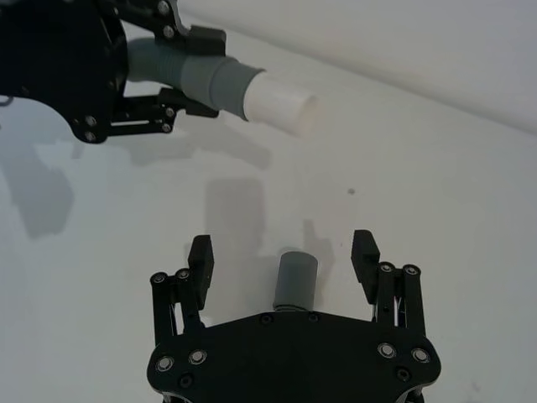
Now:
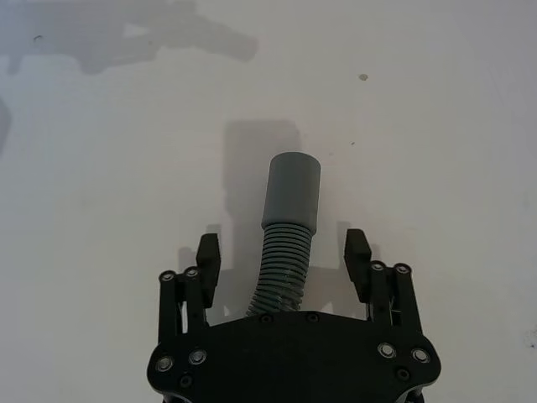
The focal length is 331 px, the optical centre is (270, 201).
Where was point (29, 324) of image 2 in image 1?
[74, 373]
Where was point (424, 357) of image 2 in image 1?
on the gripper
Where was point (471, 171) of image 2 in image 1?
[429, 274]
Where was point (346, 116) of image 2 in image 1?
[339, 220]
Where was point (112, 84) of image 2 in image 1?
[157, 175]
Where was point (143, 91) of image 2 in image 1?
[181, 184]
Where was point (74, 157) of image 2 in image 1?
[122, 233]
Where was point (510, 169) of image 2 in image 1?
[458, 274]
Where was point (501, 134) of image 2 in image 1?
[452, 247]
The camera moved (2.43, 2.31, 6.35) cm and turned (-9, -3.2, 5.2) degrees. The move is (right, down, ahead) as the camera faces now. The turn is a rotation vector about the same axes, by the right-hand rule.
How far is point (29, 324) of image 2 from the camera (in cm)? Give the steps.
Match in image 1: (74, 373)
Lens distortion: small
Without the rotation = (74, 373) rotated by (9, 3.2, -5.2) degrees = (123, 322)
Disparity in x = 123 - 29 = 94 px
Pixels from centre = 123 - 270 = -147 px
Depth = (focal length * move right - pixels from centre * move ahead) / disparity = (331 * 2.43 - (-147) * 6.35) / 94 = (804.33 - (-933.45)) / 94 = 1737.78 / 94 = 18.5 cm
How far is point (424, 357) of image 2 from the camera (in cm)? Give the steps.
Match in image 1: it moves with the camera, so can't triangulate
Depth by eye: about 10.2 cm
